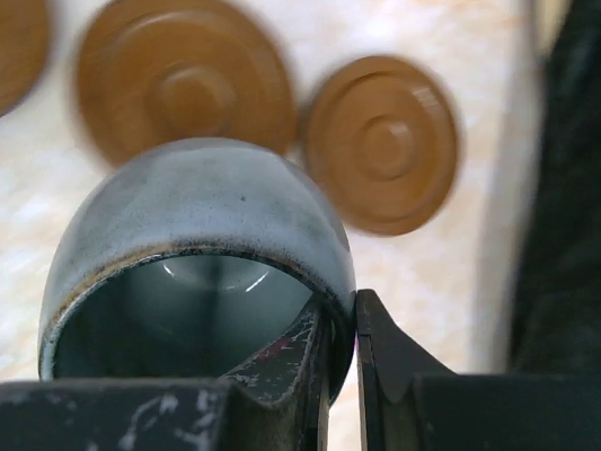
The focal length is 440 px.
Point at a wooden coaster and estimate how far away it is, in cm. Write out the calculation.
Position in the image: (175, 65)
Edges: (78, 79), (283, 65)
Apparent size = √((283 − 78)² + (79 − 65)²) = 205 px
True size ≈ 9.8 cm
Distance from the camera = focal length × true size / apparent size = 440 × 9.8 / 205 = 21.0 cm
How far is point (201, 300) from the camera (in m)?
0.169
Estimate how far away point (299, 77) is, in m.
0.253
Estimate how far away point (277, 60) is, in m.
0.236
